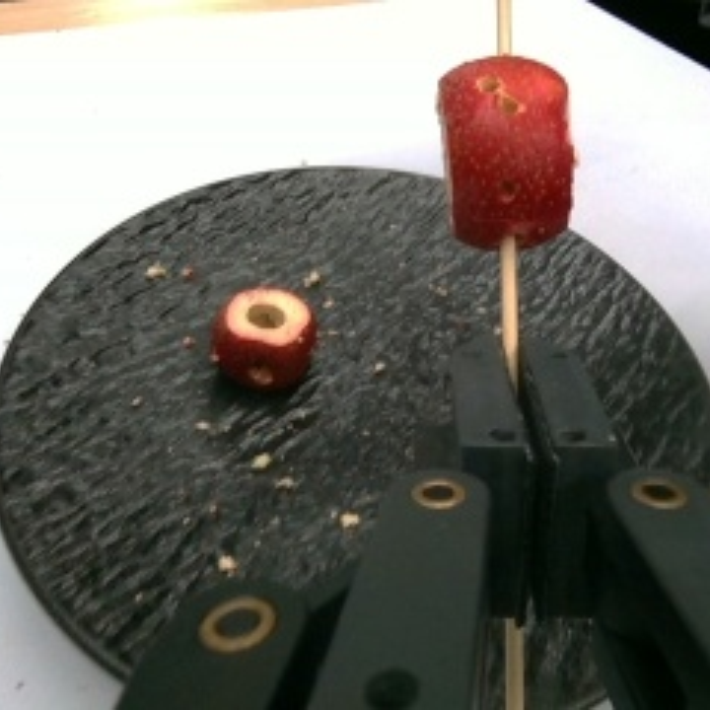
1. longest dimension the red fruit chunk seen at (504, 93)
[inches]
1.0 inches
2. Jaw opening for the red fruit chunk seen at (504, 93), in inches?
0.7 inches
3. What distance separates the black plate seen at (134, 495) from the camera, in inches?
6.2 inches
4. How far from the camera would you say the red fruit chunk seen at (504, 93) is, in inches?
3.3 inches
